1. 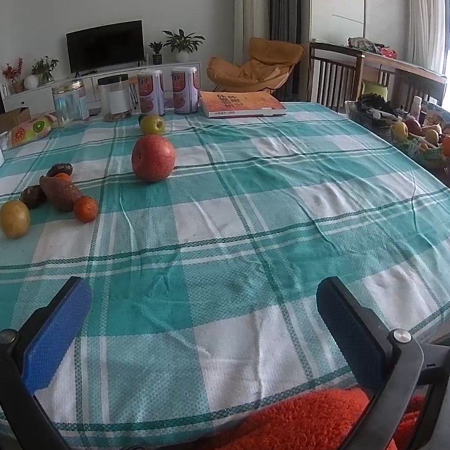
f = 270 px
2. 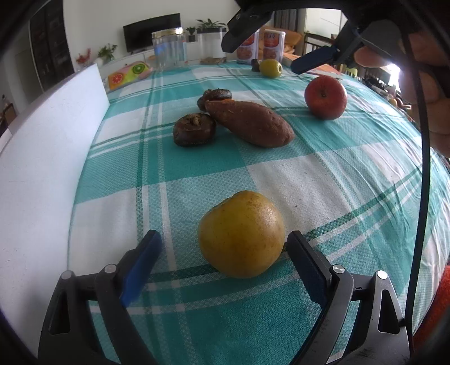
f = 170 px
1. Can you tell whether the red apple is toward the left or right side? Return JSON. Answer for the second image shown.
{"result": "right"}
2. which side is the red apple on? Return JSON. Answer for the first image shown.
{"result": "left"}
